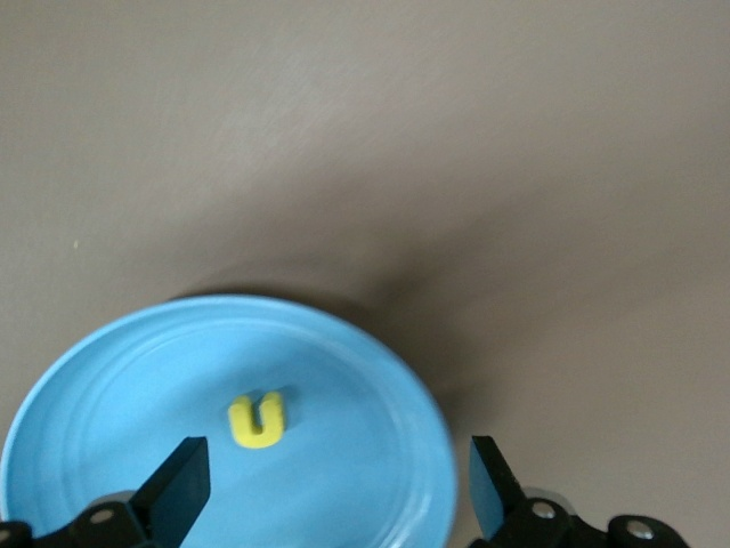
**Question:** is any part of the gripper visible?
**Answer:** yes, at the bottom edge

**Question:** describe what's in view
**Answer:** A yellow U-shaped piece sits on a blue plate on a plain grayish-beige surface, with two black gripper fingers at the bottom edge.

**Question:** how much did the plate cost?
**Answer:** can't tell from a photo

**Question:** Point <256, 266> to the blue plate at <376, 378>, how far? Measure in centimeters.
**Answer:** 7.3

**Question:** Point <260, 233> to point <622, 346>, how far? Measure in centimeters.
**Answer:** 18.4

